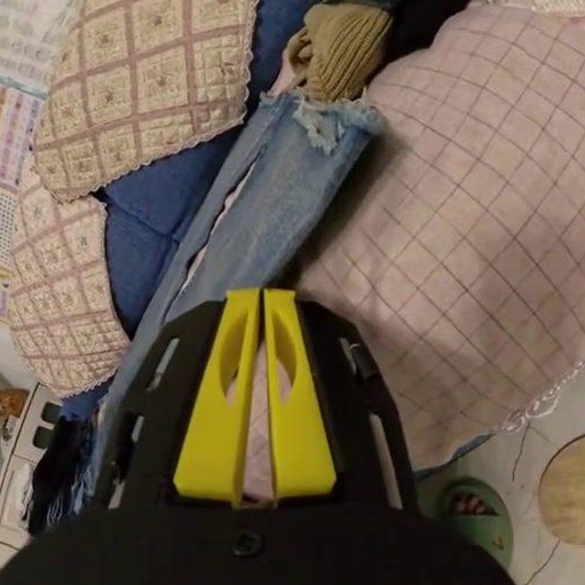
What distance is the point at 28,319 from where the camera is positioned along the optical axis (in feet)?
4.562

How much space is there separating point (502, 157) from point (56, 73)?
138.3 centimetres

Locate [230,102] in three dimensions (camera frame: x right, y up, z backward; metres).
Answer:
(-0.171, 0.543, -0.820)

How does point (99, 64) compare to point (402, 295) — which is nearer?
point (402, 295)

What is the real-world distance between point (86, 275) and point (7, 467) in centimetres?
177.7

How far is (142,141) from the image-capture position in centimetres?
88.5

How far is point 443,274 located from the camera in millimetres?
216

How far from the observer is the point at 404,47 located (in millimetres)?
262

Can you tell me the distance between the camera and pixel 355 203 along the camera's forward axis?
0.270 metres

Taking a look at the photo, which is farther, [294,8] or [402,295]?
[294,8]

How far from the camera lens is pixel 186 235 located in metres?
1.120

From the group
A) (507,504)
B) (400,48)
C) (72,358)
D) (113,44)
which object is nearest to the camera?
(400,48)

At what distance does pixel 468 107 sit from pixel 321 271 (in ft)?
0.595

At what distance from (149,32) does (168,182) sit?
0.491 meters

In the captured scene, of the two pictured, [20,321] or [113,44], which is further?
[20,321]

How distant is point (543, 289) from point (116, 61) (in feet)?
3.906

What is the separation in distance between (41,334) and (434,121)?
6.266 feet

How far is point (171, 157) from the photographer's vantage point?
908 millimetres

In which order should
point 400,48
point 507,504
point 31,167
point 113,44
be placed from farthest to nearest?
point 31,167 → point 113,44 → point 507,504 → point 400,48

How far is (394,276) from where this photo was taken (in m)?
0.233

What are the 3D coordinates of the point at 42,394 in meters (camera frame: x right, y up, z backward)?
(-2.033, -0.835, -2.074)

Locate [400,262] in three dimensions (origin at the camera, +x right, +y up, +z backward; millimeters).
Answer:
(80, 22, -231)

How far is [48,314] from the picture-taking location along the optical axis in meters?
1.312
